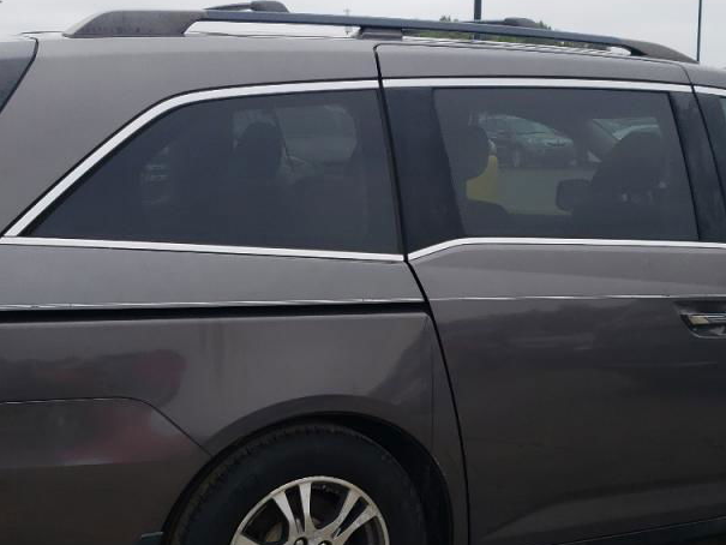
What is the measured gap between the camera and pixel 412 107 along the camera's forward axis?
3.72 meters

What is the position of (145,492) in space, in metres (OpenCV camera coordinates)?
(-0.52, 0.53, 3.20)

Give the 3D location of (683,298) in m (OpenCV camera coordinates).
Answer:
(0.96, 0.08, 3.95)

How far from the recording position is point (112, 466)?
10.4ft

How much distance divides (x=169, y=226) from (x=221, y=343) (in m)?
0.32

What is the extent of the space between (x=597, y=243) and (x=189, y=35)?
50.9 inches

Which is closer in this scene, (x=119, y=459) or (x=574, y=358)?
(x=119, y=459)

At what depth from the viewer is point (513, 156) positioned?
3.82 metres

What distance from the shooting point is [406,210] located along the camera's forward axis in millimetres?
3636

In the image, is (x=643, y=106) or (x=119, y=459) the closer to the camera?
(x=119, y=459)

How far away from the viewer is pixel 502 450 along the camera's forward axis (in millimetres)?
3688

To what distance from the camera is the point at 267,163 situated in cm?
349

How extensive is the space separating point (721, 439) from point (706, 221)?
68 centimetres

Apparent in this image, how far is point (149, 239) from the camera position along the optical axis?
330cm

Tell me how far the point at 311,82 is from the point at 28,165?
793 mm

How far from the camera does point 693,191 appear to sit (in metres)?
4.12

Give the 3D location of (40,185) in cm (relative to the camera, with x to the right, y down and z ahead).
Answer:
(-76, -20, 322)

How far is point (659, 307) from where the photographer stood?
3.90 m

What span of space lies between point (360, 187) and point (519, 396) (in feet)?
2.39

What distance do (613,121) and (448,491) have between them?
126 centimetres

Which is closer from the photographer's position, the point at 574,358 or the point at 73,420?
the point at 73,420
